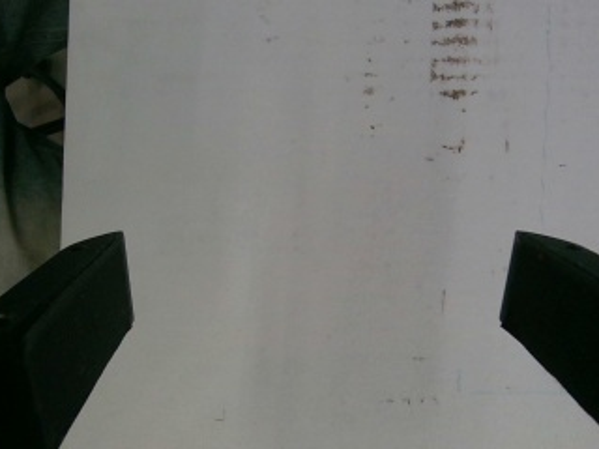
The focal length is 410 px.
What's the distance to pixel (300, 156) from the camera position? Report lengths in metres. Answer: 0.25 metres.
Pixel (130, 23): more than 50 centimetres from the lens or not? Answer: no
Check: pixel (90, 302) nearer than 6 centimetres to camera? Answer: no
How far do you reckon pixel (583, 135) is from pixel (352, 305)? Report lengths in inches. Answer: 7 inches or so.
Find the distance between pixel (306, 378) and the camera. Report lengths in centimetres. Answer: Its depth is about 26 centimetres.
